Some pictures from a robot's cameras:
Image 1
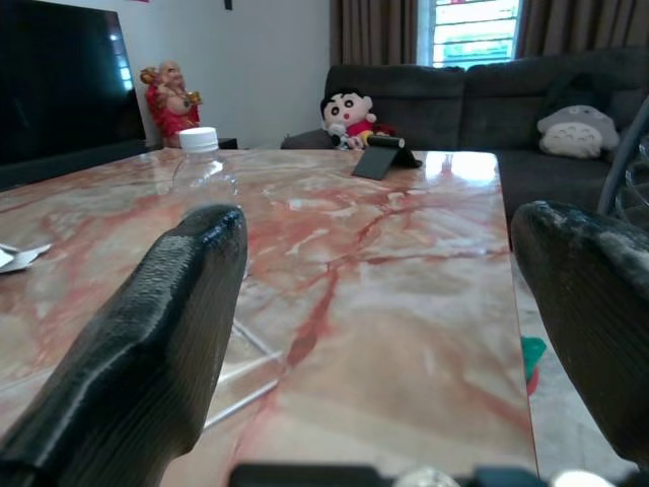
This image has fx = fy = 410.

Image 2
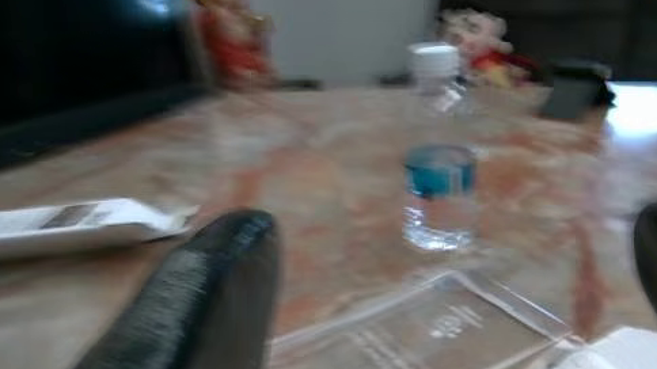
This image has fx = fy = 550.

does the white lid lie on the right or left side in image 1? left
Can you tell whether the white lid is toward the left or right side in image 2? right
